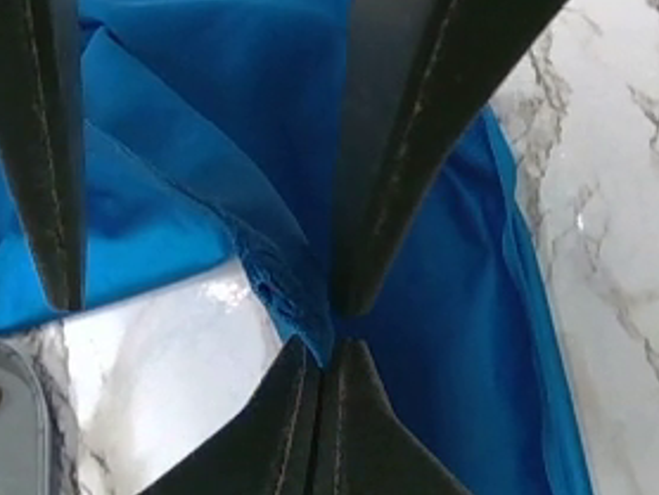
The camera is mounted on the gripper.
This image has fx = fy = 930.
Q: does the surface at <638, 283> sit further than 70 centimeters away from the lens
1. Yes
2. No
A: 2
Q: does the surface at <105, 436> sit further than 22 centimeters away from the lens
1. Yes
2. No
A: 1
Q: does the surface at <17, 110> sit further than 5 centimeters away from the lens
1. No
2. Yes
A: 2
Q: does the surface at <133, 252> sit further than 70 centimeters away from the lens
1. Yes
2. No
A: 2
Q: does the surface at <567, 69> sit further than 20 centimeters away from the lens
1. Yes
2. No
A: 1
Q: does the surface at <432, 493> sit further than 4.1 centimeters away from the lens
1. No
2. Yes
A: 2
